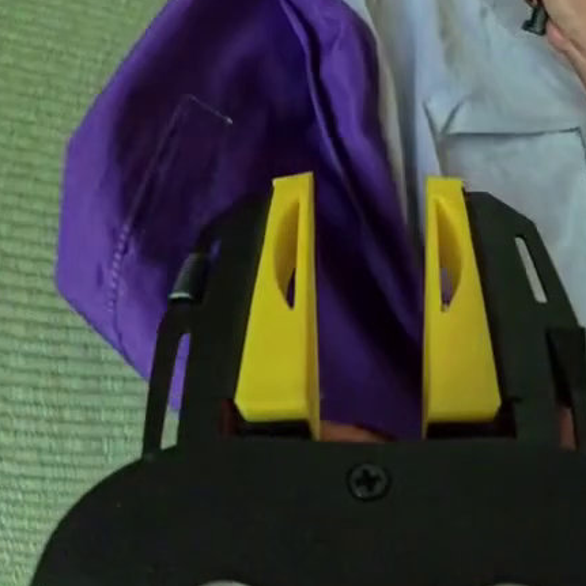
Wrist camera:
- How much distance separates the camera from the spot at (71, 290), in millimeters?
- The spot at (71, 290) sits about 163 millimeters away.
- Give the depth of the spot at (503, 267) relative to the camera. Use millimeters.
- 82 millimeters.
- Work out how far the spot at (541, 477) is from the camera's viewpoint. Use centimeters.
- Looks like 4.9 centimeters.
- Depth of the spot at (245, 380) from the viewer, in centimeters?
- It's roughly 7.6 centimeters from the lens.
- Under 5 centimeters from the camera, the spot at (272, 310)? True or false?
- false
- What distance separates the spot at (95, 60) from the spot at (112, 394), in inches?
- Roughly 6.5 inches in a straight line.
